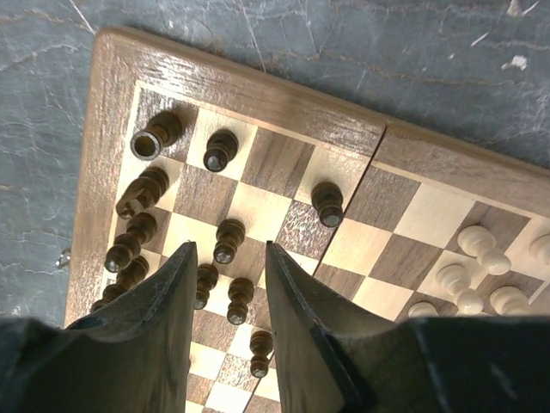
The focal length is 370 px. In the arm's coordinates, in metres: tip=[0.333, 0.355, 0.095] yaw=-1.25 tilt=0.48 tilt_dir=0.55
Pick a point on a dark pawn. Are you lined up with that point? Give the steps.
Dark pawn: at (326, 198)
Spot straight below the gripper: (243, 199)
Offset right in the picture ≈ 0.042 m
Offset up in the picture ≈ 0.008 m
Picture right, in the arm's axes = (cos(yaw), sin(yaw)) = (cos(-1.25), sin(-1.25)) = (0.315, -0.949)
Picture up, in the arm's axes = (-sin(yaw), cos(yaw)) = (0.949, 0.315)
Move = offset right * picture right + offset up * picture up = 0.042 * (0.315, -0.949) + 0.008 * (0.949, 0.315) = (0.021, -0.037) m
New position = tip + move = (0.333, 0.355) + (0.021, -0.037) = (0.354, 0.318) m
Length of the move = sqrt(0.021^2 + (-0.037)^2) = 0.043 m
Lined up (within 0.02 m)? 0.043 >= 0.02, so no
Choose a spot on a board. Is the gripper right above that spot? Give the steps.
Board: at (425, 185)
Spot straight below the gripper: (243, 199)
Offset right in the picture ≈ 0.091 m
Offset up in the picture ≈ 0.012 m
Picture right, in the arm's axes = (cos(yaw), sin(yaw)) = (cos(-1.25), sin(-1.25)) = (0.315, -0.949)
Picture up, in the arm's axes = (-sin(yaw), cos(yaw)) = (0.949, 0.315)
Move = offset right * picture right + offset up * picture up = 0.091 * (0.315, -0.949) + 0.012 * (0.949, 0.315) = (0.040, -0.083) m
New position = tip + move = (0.333, 0.355) + (0.040, -0.083) = (0.373, 0.272) m
Length of the move = sqrt(0.040^2 + (-0.083)^2) = 0.092 m
Lined up (within 0.02 m)? 0.092 >= 0.02, so no
